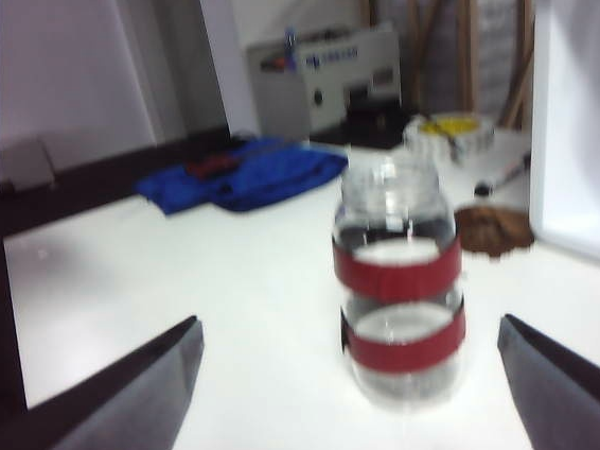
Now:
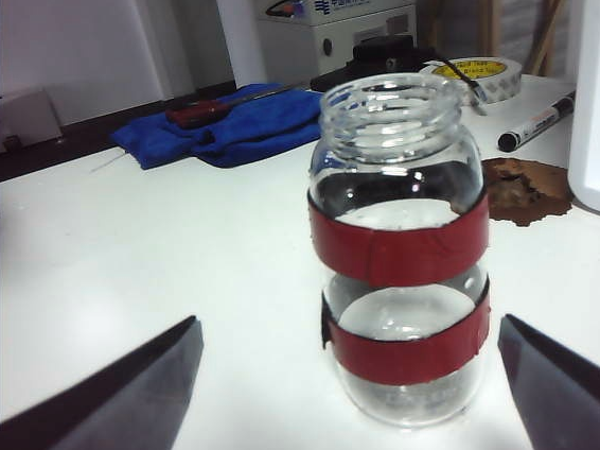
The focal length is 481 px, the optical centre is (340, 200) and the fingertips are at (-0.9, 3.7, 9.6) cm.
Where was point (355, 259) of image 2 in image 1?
[368, 284]
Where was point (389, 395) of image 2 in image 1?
[393, 385]
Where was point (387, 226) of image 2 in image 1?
[389, 260]
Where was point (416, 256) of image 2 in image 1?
[410, 280]
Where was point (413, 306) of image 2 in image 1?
[409, 317]
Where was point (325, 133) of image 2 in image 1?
[345, 196]
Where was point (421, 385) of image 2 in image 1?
[417, 377]
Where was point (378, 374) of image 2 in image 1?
[385, 368]
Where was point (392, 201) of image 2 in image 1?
[393, 242]
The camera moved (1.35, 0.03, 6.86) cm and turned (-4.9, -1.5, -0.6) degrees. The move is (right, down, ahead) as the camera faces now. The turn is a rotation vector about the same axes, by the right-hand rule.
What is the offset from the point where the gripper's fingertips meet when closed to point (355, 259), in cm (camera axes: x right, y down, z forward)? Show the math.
Match in image 1: (368, 284)
Lens distortion: small
Without the rotation = (368, 284) rotated by (4.9, 1.5, 0.6) degrees = (380, 243)
Shift in x = 380 − 355 = 25 px
Pixels from centre = 380 − 340 = 40 px
Depth = (focal length × move right − pixels from centre × move ahead) / shift = (481 × 1.35 − 40 × 6.86) / 25 = (649.35 − 274.4) / 25 = 374.95 / 25 = 15.0 cm
Right of the camera = (x − centre x) × depth / focal length = (355 − 340) × 15.0 / 481 = 0.5 cm
Down from the camera = (y − centre y) × depth / focal length = (259 − 200) × 15.0 / 481 = 1.8 cm
Offset = (right, down, depth) − fingertips = (0.5, 1.8, 15.0) − (-0.9, 3.7, 9.6) = (1.4, -1.9, 5.4) cm
Is that point where the fingertips would close? no
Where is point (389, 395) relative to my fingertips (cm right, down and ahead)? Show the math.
Match in image 1: (393, 385)
Lens distortion: small
Without the rotation = (393, 385) rotated by (4.9, 1.5, 0.6) degrees = (402, 340)
Shift in y = 340 − 395 = -55 px
Pixels from centre = 340 − 200 = 140 px
Depth = (focal length × move down − pixels from centre × move ahead) / shift = (481 × 0.03 − 140 × 6.86) / (-55) = (14.43 − 960.4) / (-55) = -945.97 / (-55) = 17.2 cm
Right of the camera = (x − centre x) × depth / focal length = (389 − 340) × 17.2 / 481 = 1.8 cm
Down from the camera = (y − centre y) × depth / focal length = (395 − 200) × 17.2 / 481 = 7.0 cm
Offset = (right, down, depth) − fingertips = (1.8, 7.0, 17.2) − (-0.9, 3.7, 9.6) = (2.7, 3.3, 7.6) cm
Is that point where the fingertips would close? no
